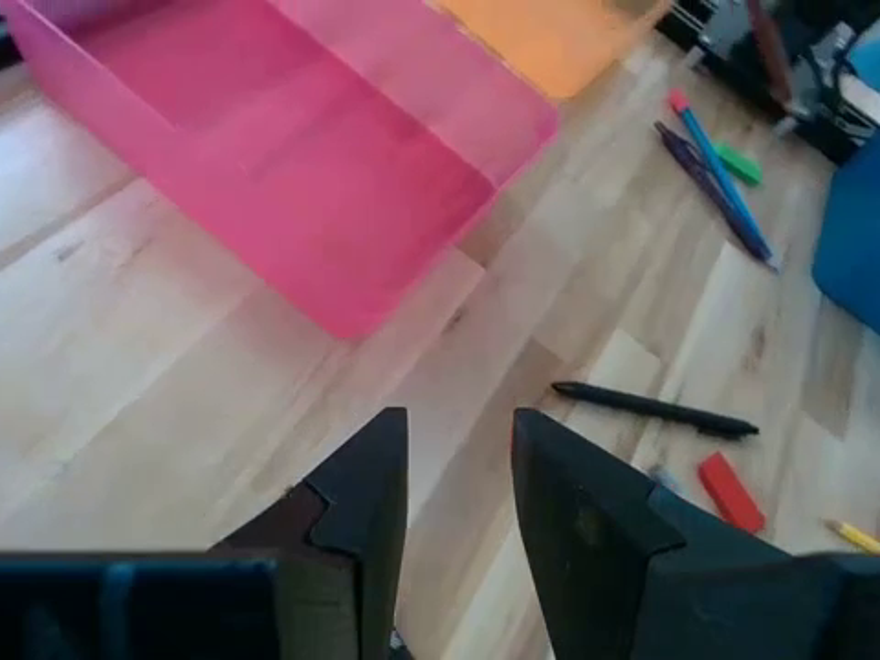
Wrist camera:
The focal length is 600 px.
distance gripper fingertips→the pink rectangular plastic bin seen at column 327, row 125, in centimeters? 30.9
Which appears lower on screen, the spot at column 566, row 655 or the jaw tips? The spot at column 566, row 655
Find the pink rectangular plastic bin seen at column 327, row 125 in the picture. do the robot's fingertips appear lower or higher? Lower
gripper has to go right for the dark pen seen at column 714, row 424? Yep
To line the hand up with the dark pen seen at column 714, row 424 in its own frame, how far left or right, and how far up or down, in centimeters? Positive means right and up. 17.1, -11.8
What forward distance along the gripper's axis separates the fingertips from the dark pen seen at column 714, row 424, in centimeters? 22.3
